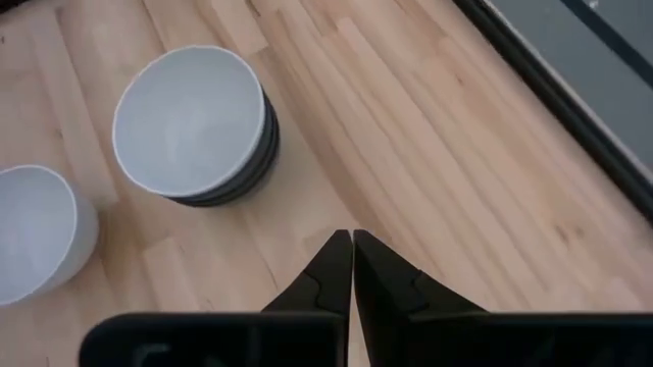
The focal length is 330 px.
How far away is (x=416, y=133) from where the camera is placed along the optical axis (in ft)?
1.369

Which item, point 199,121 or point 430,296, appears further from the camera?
point 199,121

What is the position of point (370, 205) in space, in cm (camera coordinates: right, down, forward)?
(5.5, 2.3, 39.4)

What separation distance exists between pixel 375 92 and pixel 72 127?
43.4cm

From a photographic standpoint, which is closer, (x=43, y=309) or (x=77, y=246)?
(x=77, y=246)

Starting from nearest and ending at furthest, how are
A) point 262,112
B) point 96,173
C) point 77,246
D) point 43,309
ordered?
1. point 262,112
2. point 77,246
3. point 43,309
4. point 96,173

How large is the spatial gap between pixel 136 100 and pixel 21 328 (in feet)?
1.034

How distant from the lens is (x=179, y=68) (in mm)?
333

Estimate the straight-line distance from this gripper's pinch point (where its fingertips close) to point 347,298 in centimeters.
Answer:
4.5

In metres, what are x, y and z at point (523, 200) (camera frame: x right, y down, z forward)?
(0.230, 0.017, 0.379)

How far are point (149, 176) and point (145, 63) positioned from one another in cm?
27.4

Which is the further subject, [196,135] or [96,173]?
[96,173]

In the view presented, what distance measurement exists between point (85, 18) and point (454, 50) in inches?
22.88

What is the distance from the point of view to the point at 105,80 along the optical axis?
492 millimetres

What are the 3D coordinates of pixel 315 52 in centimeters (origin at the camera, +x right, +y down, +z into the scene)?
(-1.2, -19.0, 46.9)

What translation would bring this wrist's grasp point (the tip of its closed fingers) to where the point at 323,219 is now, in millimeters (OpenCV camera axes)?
(-11, 22, 285)

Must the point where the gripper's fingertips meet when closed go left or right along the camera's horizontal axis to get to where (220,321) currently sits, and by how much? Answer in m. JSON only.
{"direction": "left", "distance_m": 0.021}

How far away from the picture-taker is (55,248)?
1.324 ft

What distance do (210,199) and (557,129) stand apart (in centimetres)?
41.1

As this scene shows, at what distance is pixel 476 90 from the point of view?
0.427 metres

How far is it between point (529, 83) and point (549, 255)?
21.7 cm

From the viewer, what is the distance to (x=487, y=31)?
44.3cm

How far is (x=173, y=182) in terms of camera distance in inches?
12.82

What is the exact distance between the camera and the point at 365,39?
0.469 metres

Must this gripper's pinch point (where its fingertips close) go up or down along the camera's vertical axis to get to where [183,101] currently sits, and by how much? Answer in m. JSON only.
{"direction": "up", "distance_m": 0.107}

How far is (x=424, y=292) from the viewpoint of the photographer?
0.065m

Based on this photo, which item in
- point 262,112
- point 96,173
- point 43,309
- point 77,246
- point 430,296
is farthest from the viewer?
point 96,173
